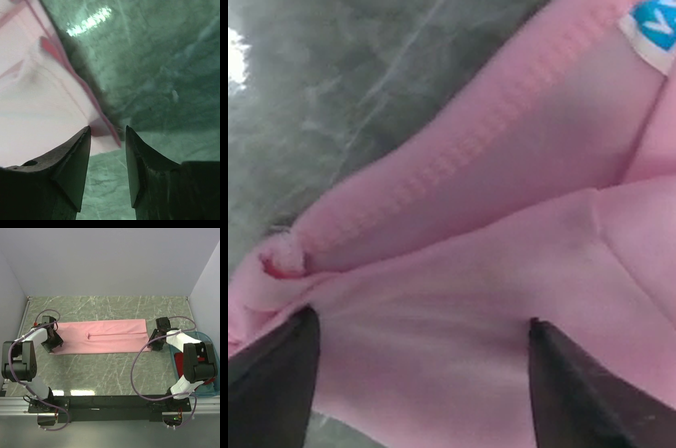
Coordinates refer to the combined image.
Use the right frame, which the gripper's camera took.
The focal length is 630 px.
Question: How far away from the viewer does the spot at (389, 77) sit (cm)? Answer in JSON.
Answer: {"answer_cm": 12.8}

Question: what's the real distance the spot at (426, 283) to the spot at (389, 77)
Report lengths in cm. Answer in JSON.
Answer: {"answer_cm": 4.4}

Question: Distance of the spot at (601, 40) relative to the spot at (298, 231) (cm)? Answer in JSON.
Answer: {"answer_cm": 7.4}

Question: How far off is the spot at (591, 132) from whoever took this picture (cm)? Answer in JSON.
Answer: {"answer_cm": 13.2}

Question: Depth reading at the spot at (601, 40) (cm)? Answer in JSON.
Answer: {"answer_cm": 12.4}

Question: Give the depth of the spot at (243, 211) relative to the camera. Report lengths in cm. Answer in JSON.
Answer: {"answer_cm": 13.9}

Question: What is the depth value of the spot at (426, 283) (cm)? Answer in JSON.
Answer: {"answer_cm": 13.9}

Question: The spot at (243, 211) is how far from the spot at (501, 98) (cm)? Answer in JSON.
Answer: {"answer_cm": 6.1}

